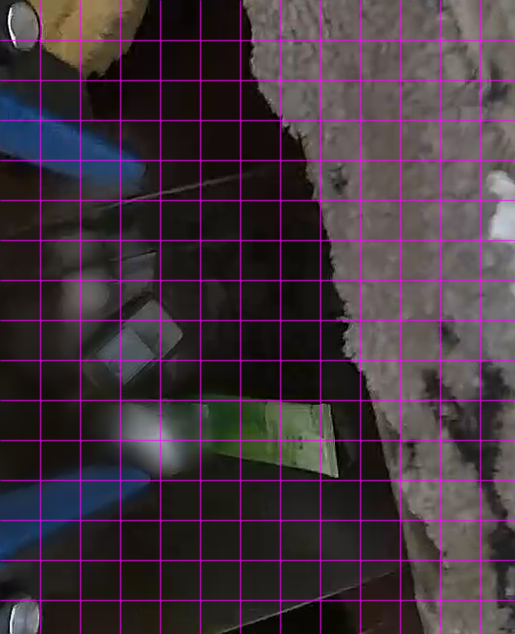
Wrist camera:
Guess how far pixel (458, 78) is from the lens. 4.5 in.
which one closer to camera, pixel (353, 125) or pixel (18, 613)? Pixel (18, 613).
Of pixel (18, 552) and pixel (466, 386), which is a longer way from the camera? Pixel (466, 386).
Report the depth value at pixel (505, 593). 6.3 in.
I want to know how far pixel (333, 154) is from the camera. 7.0 in.
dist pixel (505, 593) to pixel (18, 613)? 5.8 in.
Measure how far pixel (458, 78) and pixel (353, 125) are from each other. 1.8 in.
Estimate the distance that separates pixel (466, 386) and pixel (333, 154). 3.1 in.
